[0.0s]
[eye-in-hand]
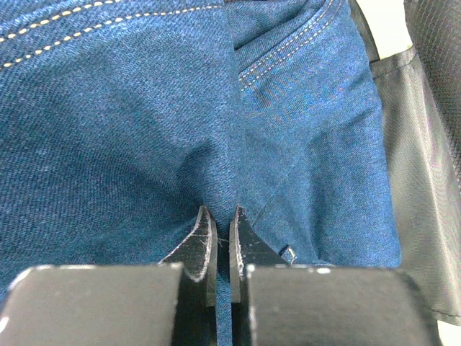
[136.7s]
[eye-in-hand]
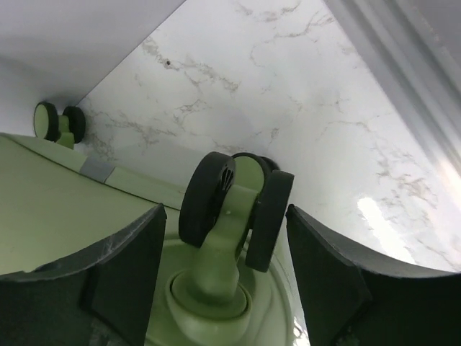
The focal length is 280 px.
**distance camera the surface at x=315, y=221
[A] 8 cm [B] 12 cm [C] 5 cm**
B

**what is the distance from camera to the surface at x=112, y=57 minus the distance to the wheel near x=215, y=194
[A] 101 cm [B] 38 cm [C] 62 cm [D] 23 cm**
D

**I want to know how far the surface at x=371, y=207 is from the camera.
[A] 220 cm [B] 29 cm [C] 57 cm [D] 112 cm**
B

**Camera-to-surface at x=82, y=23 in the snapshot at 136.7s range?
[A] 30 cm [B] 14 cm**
A

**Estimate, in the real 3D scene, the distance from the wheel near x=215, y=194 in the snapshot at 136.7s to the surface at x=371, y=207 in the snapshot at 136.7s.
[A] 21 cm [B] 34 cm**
A

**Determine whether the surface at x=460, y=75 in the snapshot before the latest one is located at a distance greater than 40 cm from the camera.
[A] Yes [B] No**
B

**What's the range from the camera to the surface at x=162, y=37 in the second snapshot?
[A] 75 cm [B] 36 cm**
B

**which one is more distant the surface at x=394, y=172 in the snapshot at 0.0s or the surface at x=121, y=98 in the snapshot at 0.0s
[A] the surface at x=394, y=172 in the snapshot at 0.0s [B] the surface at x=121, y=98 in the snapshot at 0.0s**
A

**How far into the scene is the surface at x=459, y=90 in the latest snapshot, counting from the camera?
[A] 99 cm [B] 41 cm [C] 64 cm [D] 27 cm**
D

